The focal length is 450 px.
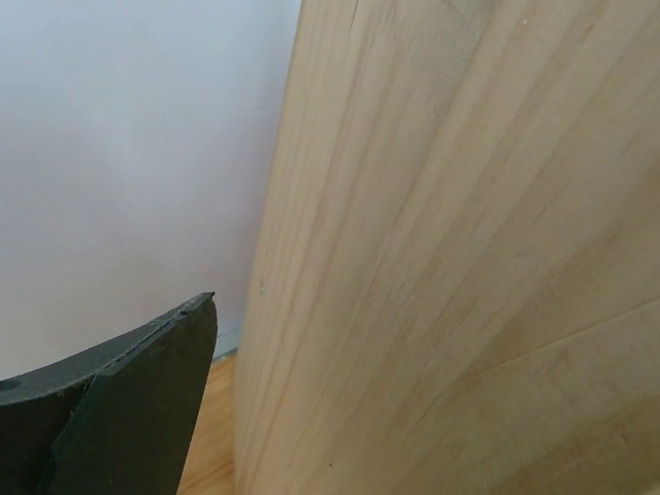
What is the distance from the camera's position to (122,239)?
32.2 centimetres

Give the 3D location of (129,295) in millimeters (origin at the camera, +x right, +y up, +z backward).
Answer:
(-162, -39, -364)

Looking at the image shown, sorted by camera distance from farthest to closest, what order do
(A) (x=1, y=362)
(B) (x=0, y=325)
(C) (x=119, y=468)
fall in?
(A) (x=1, y=362)
(B) (x=0, y=325)
(C) (x=119, y=468)

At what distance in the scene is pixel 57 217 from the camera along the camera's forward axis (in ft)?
0.908

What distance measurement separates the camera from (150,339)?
102 mm

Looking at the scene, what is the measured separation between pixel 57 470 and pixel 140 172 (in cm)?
25.6

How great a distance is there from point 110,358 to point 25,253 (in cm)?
23.7

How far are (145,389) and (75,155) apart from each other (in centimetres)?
21.1

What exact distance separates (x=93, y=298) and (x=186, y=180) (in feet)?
0.383

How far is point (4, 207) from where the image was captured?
0.252 metres

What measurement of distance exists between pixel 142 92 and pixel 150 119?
0.058 ft

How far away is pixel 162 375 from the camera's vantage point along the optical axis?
0.105 meters

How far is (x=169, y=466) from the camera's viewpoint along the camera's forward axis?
11.0 centimetres

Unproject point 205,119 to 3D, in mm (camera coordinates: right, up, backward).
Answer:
(-82, 85, -299)

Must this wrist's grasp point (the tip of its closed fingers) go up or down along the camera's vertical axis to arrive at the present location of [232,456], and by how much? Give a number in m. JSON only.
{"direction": "down", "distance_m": 0.164}

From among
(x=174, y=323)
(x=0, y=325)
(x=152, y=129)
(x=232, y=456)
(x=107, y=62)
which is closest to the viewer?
(x=174, y=323)

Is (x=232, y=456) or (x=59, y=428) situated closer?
(x=59, y=428)

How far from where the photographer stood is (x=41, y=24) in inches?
8.20

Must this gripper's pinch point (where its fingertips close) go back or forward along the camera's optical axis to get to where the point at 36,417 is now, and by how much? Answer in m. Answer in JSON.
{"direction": "back", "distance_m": 0.086}

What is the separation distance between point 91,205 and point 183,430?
216mm

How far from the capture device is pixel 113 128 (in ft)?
0.866

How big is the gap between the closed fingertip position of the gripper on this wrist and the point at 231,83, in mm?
204

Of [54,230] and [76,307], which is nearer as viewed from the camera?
[54,230]

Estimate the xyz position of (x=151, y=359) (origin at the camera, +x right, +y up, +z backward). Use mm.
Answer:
(-39, -25, -99)

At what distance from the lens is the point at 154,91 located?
266 mm

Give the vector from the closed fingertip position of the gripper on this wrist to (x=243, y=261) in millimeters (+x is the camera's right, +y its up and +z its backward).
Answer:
(-85, 6, -276)
